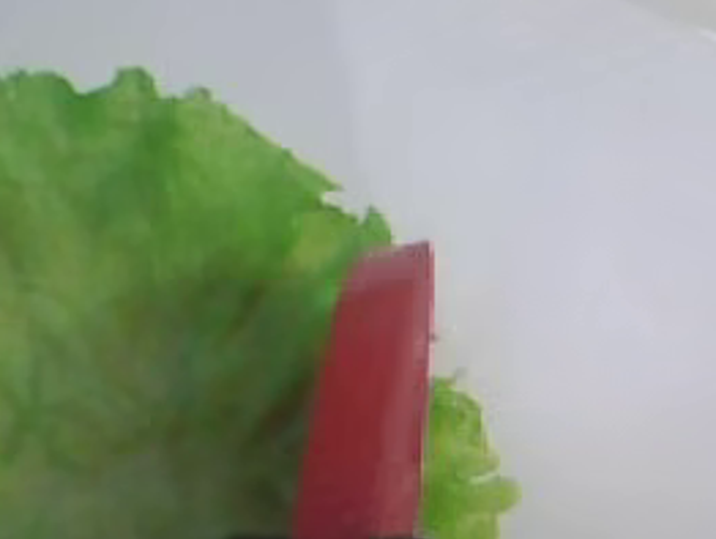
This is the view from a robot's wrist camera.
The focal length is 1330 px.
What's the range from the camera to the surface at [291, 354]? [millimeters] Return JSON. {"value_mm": 193}
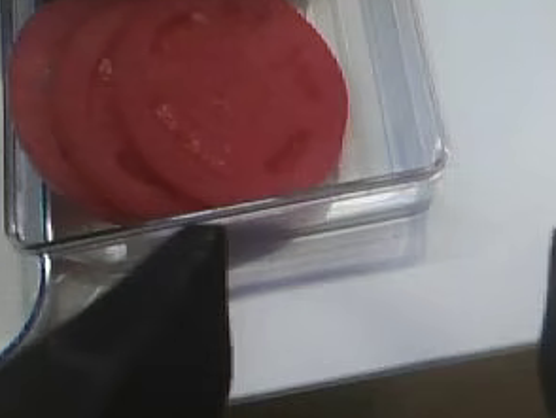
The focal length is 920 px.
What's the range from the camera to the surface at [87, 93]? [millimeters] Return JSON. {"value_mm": 289}
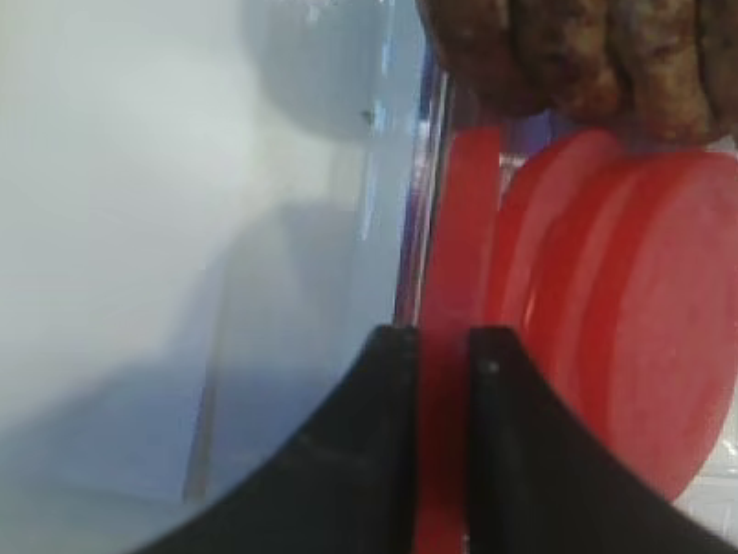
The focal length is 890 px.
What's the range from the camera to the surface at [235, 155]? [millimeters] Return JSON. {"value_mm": 216}
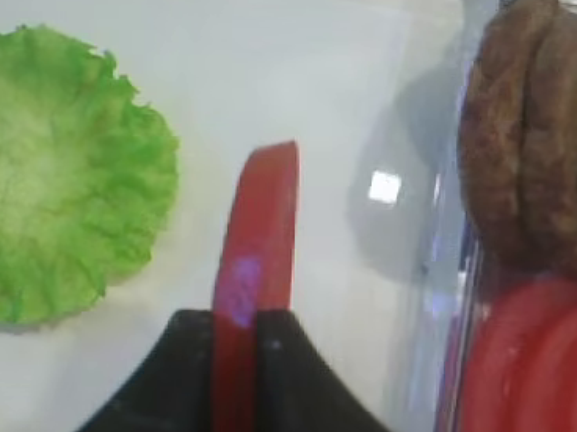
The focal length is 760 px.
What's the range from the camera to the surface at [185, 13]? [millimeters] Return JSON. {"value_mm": 324}
